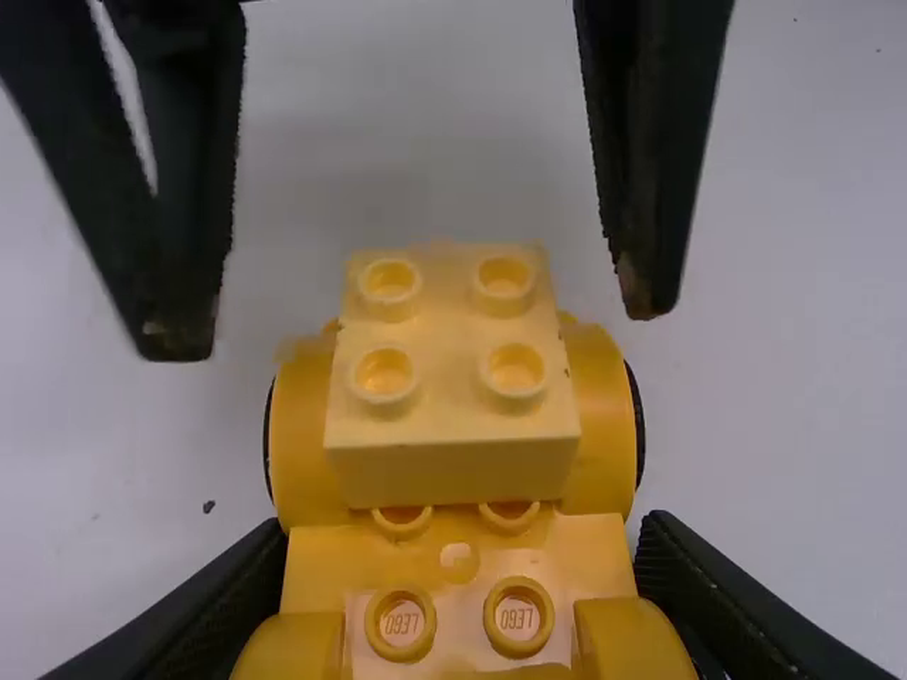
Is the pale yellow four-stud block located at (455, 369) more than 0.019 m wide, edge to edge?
yes
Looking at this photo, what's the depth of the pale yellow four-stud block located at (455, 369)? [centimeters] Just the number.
7.6
